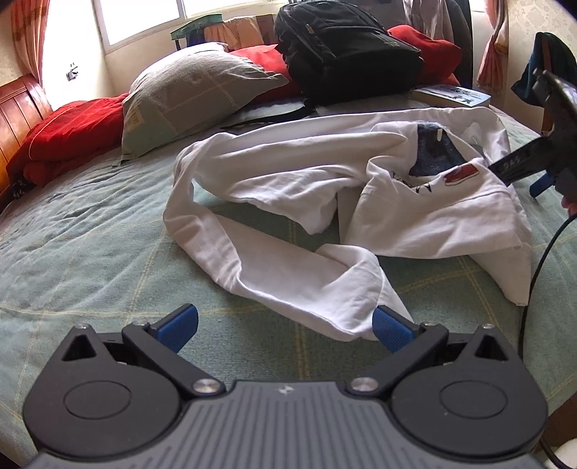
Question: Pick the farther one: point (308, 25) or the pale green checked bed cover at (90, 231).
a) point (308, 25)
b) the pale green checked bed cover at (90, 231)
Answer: a

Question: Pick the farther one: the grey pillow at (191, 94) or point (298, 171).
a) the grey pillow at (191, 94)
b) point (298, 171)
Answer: a

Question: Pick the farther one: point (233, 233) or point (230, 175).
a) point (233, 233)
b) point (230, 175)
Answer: b

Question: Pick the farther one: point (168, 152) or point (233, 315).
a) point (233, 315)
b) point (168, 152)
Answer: b

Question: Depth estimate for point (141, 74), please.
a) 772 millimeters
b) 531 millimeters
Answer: a

